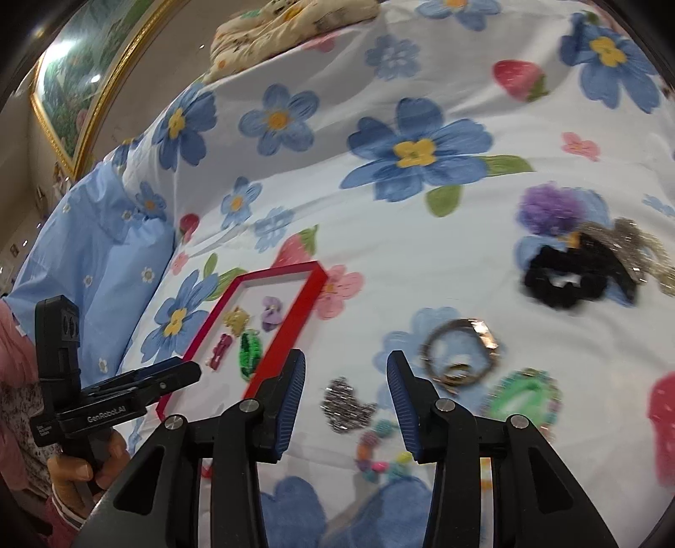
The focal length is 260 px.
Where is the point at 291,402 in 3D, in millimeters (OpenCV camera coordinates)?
(-19, 41, 87)

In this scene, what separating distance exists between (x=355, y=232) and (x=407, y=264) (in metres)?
0.109

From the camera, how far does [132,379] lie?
183mm

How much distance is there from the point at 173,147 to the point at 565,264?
2.686 feet

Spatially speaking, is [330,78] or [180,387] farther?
[330,78]

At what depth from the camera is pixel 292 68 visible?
0.380m

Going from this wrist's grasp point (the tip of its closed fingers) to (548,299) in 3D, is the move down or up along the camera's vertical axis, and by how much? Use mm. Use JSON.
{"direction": "up", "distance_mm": 28}

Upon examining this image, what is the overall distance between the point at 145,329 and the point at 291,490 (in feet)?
2.043

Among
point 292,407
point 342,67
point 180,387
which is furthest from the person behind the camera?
point 342,67

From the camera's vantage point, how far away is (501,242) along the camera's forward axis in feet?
0.769

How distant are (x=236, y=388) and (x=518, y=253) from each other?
1.158ft

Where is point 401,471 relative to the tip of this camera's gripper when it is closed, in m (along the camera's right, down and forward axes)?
(0.040, 0.091, 0.017)

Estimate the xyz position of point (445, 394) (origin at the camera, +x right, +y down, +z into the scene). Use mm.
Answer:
(79, 81, 179)

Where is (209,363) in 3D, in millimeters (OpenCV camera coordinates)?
(-194, 107, 333)

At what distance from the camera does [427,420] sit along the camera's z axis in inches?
2.89

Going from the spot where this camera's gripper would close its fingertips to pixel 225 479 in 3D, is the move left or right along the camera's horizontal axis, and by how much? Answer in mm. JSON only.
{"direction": "left", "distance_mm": 30}

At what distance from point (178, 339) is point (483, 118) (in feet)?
2.410

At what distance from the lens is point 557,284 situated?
16.1cm

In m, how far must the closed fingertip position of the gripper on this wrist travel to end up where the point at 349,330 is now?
0.137

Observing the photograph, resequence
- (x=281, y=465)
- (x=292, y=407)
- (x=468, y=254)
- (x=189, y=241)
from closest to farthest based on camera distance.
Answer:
1. (x=292, y=407)
2. (x=281, y=465)
3. (x=468, y=254)
4. (x=189, y=241)

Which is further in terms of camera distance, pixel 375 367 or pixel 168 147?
pixel 168 147

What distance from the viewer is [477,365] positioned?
7.07 inches

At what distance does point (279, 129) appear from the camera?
46.7 centimetres

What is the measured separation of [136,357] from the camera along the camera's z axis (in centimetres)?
48.7

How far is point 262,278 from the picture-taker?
421mm

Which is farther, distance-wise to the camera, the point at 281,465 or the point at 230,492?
the point at 281,465

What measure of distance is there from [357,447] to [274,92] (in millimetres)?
612
